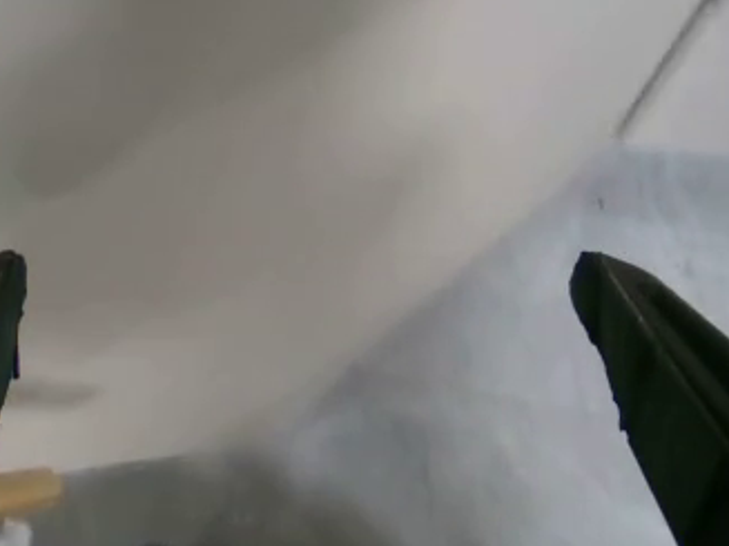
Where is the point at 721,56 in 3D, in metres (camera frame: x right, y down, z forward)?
(0.223, -0.138, 0.508)

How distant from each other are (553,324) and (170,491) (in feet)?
1.407

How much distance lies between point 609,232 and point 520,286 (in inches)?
3.92

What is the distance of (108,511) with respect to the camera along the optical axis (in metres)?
0.754

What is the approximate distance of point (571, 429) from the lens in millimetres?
730

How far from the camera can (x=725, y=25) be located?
473mm

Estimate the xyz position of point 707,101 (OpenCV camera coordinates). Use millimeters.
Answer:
(241, -123, 569)

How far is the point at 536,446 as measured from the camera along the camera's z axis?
2.395 feet

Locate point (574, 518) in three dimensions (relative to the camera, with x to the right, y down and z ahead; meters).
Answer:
(0.191, 0.229, 0.714)

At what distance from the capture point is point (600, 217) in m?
0.768

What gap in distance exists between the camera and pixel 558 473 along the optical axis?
0.723 meters

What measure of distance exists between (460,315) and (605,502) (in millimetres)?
217

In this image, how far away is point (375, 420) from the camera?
749mm

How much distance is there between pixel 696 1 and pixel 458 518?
1.590 ft

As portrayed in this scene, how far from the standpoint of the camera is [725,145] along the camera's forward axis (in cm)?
64.4

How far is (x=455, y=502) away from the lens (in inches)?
28.58
